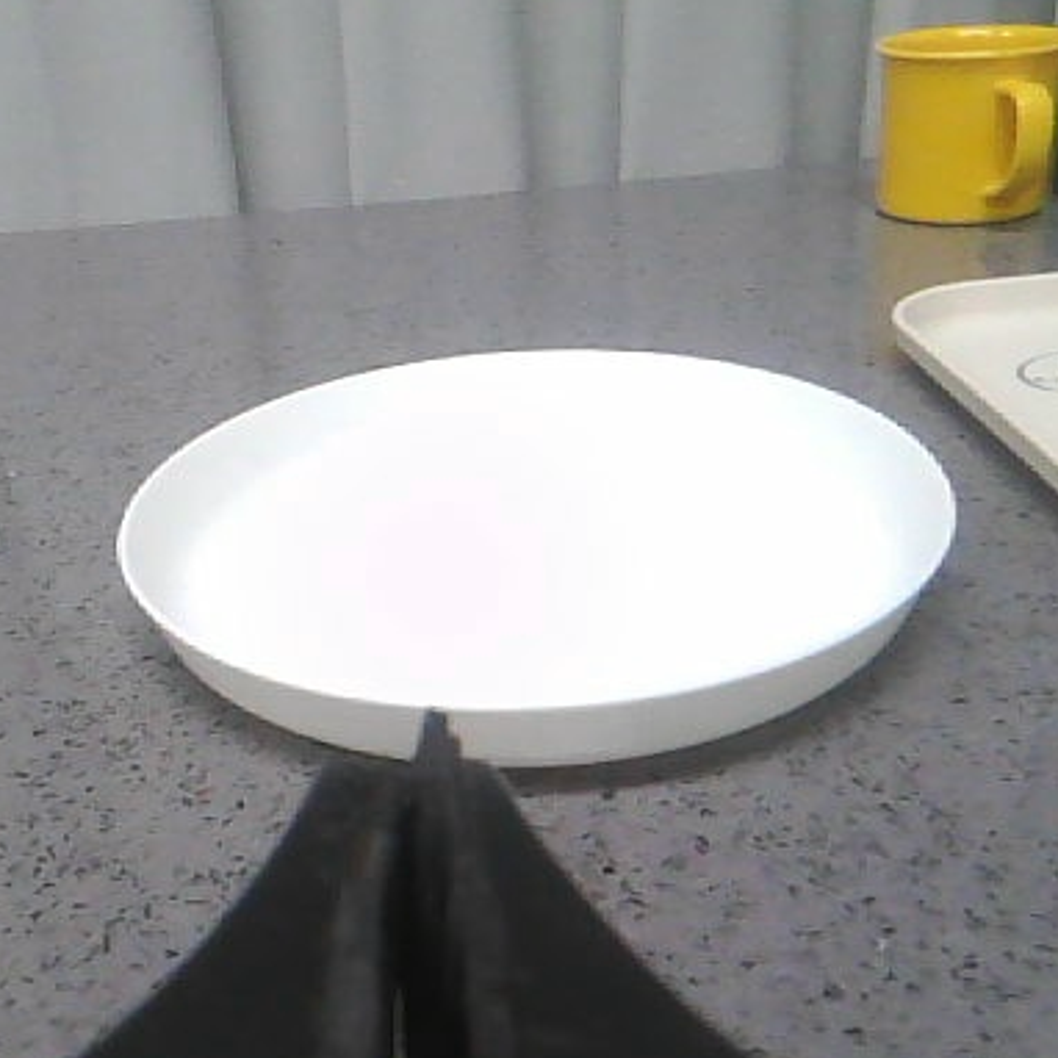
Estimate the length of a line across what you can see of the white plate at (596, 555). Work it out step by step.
Real size ≈ 17.2 cm
Edge pixels: (120, 558), (940, 558)
Size in pixels = 940 - 120 = 820 px
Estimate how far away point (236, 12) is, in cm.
66.8
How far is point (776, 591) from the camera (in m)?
0.300
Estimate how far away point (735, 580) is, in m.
0.306
